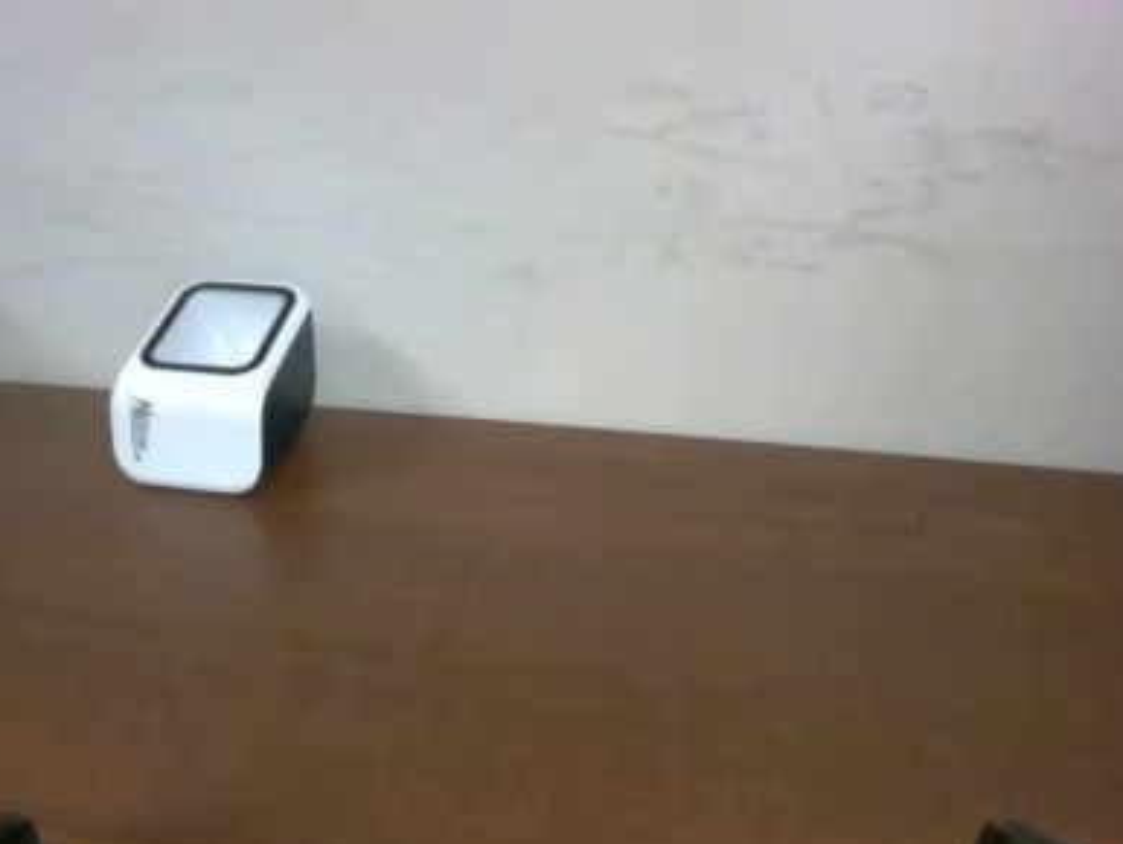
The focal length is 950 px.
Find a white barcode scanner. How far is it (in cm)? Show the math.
Pixel: (213, 388)
Edge pixels: (114, 387), (312, 387)
Size in the image = 312 − 114 = 198 px
Physical size ≈ 11.6 cm
Depth = focal length × physical size / size in the image = 950 × 11.6 / 198 = 55.7 cm
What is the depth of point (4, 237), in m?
0.640
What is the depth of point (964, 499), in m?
0.554
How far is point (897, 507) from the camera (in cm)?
54.1
